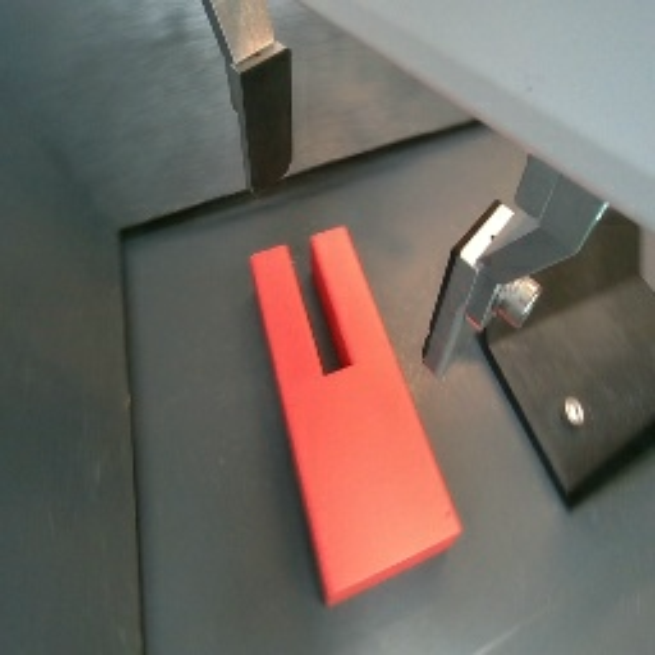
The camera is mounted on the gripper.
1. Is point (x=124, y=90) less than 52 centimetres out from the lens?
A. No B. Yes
B
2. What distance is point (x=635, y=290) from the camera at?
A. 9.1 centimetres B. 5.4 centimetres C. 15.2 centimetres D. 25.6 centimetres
D
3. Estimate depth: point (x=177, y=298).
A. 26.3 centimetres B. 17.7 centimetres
A
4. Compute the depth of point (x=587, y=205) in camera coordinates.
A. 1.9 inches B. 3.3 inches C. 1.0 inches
B
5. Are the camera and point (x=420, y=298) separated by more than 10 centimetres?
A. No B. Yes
B
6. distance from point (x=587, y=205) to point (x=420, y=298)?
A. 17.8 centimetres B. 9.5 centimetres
A
